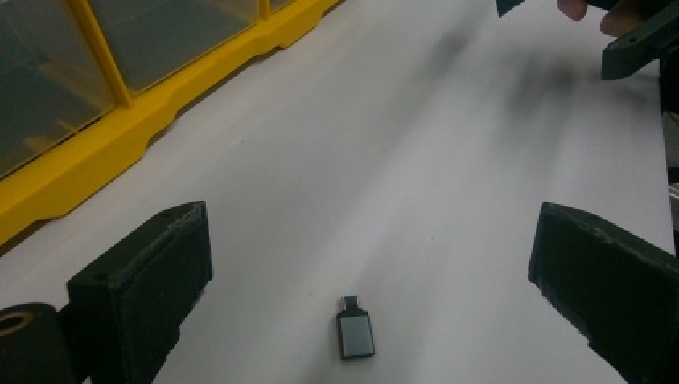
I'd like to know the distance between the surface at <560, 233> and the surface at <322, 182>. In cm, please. 14.1 centimeters.
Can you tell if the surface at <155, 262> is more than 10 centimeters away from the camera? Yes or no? No.
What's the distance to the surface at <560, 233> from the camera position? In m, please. 0.081 meters.
